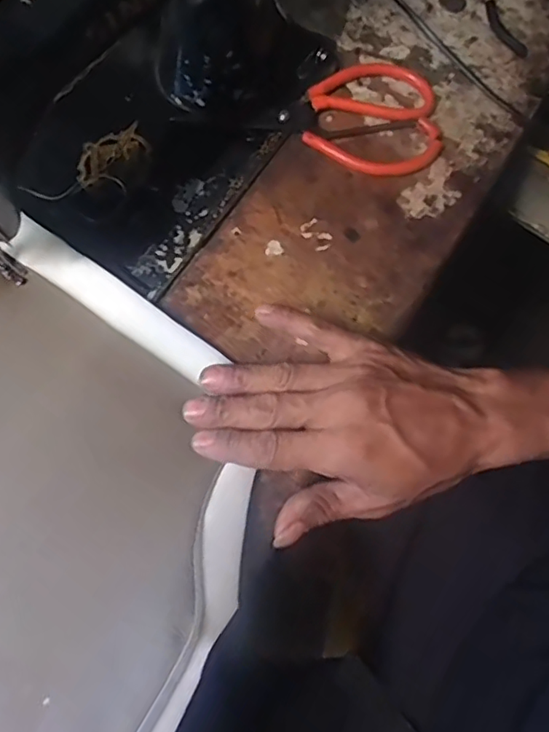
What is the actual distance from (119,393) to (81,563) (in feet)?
0.31

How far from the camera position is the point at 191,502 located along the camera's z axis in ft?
1.16

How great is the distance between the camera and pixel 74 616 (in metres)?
0.34

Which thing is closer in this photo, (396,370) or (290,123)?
(396,370)

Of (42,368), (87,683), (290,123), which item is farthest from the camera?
(290,123)

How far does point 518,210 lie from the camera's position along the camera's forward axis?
0.56 m

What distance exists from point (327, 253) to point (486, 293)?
0.80m

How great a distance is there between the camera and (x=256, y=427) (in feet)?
1.16

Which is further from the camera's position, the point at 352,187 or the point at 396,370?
the point at 352,187

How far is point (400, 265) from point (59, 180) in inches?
10.02

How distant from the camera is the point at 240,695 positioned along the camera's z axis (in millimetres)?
578

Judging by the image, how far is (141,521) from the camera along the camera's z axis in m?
0.35

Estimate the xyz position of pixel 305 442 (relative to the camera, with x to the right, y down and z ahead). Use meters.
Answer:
(0.018, 0.040, 0.341)

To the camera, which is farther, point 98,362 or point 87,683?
point 98,362

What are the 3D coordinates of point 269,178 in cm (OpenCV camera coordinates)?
(-0.3, -14.2, 41.7)

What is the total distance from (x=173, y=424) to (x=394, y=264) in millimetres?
185

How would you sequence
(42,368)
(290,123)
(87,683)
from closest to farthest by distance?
1. (87,683)
2. (42,368)
3. (290,123)

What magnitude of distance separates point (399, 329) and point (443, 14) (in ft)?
0.95

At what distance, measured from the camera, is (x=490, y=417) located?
344 millimetres

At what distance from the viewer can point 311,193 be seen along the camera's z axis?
0.41m

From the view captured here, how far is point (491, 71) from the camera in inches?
17.31

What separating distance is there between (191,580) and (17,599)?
0.318 feet

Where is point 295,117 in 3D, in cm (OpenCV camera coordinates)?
(1.7, -19.3, 42.2)
